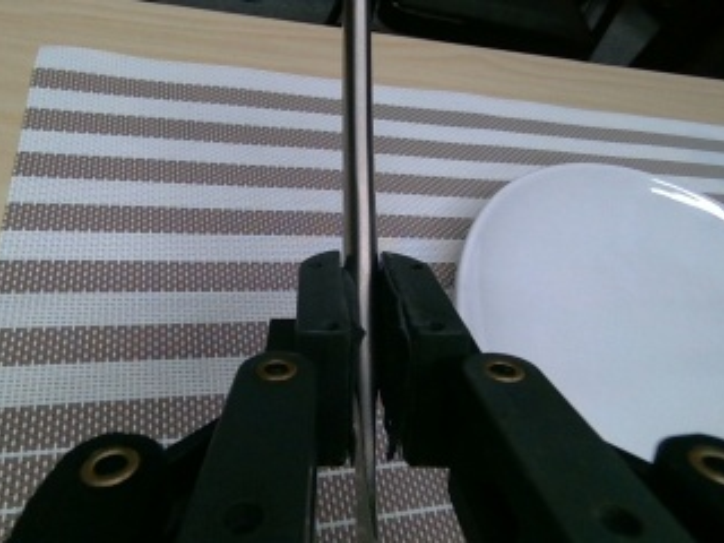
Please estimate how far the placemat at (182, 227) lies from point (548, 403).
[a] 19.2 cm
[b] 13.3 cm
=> b
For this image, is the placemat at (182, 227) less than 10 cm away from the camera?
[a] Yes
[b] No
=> b
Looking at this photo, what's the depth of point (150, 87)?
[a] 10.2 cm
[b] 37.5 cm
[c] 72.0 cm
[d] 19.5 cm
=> d
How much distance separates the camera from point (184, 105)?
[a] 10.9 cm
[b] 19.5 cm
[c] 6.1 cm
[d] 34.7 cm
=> b
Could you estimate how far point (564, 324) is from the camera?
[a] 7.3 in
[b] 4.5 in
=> a
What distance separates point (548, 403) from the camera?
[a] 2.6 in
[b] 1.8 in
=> a
